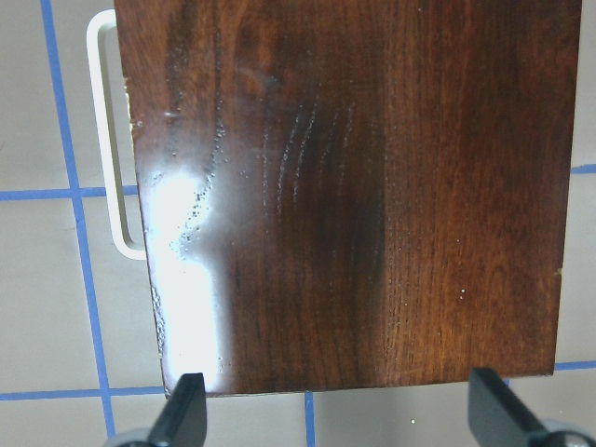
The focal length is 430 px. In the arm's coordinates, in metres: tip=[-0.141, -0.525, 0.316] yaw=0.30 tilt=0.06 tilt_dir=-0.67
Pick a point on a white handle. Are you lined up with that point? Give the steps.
White handle: pixel (104, 20)
Going straight down, the gripper lands at: (315, 287)
Gap right in the image ≈ -0.143 m
Gap up in the image ≈ 0.181 m
Image right, in the arm's axes = (cos(yaw), sin(yaw)) = (cos(0.30), sin(0.30)) = (0.955, 0.296)
Image up, in the arm's axes = (-sin(yaw), cos(yaw)) = (-0.296, 0.955)
Move = gap right * image right + gap up * image up = -0.143 * (0.955, 0.296) + 0.181 * (-0.296, 0.955) = (-0.190, 0.131) m
New position = tip + move = (-0.141, -0.525) + (-0.190, 0.131) = (-0.331, -0.394) m
Length of the move = sqrt((-0.190)^2 + 0.131^2) = 0.231 m
Lined up (within 0.02 m)? 0.231 >= 0.02, so no
